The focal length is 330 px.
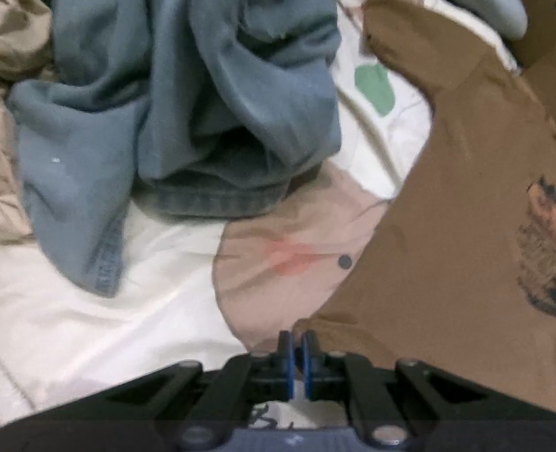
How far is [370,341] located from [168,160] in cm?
17.6

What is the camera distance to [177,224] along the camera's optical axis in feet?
0.731

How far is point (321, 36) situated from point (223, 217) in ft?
0.608

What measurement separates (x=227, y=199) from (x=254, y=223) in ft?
0.090

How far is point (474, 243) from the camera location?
26.5cm

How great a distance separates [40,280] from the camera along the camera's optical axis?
0.596ft

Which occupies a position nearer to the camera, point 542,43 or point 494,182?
point 494,182

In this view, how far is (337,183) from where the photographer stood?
26.8 cm

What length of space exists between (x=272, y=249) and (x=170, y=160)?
3.67 inches

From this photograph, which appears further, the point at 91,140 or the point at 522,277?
the point at 522,277

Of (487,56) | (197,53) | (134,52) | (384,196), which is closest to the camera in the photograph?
(197,53)

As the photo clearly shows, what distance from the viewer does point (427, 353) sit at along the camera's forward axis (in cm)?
21.2

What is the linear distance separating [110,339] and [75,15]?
0.240 metres

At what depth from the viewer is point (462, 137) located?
0.317m

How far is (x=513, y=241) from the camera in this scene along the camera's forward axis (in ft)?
0.922

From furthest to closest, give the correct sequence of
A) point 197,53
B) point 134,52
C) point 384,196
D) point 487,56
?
1. point 487,56
2. point 384,196
3. point 134,52
4. point 197,53

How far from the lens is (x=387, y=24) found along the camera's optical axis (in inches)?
14.58

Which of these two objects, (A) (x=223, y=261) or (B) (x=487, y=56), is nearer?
(A) (x=223, y=261)

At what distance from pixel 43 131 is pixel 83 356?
15.5cm

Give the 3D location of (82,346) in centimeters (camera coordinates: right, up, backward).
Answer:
(-12.7, -7.3, -17.3)

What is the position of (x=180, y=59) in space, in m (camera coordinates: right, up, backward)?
(-0.046, 0.078, -0.135)

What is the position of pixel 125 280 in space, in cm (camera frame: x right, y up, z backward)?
(-10.0, -3.4, -19.6)

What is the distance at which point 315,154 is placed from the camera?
213mm
